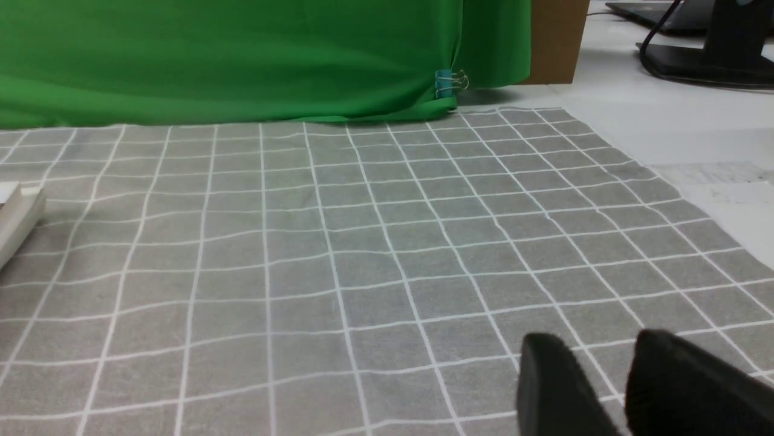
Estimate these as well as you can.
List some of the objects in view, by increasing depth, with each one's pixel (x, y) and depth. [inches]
gray checkered cloth: [279, 279]; 14.2 in
green cloth: [72, 62]; 21.5 in
blue binder clip: [447, 82]; 23.0 in
brown cardboard box: [557, 26]; 25.1 in
black monitor stand: [730, 55]; 27.4 in

